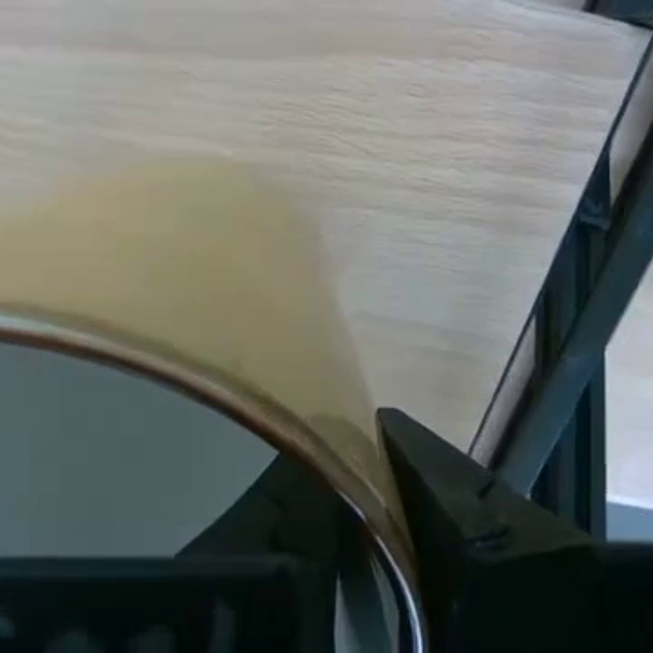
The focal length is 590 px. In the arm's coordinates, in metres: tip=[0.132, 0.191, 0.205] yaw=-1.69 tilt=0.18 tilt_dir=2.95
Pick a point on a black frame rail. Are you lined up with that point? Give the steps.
Black frame rail: at (594, 254)
Spot straight below the gripper: (331, 261)
Error right in the image ~ 0.064 m
Error up in the image ~ 0.014 m
Image right, in the arm's axes = (cos(yaw), sin(yaw)) = (cos(-1.69), sin(-1.69)) = (-0.119, -0.993)
Image up, in the arm's axes = (-sin(yaw), cos(yaw)) = (0.993, -0.119)
Move = error right * image right + error up * image up = 0.064 * (-0.119, -0.993) + 0.014 * (0.993, -0.119) = (0.006, -0.065) m
Goal = tip + move = (0.132, 0.191) + (0.006, -0.065) = (0.138, 0.126) m
Distance to move = sqrt(0.006**2 + (-0.065)**2) = 0.065 m
Lined up (within 0.02 m)? 0.065 >= 0.02, so no
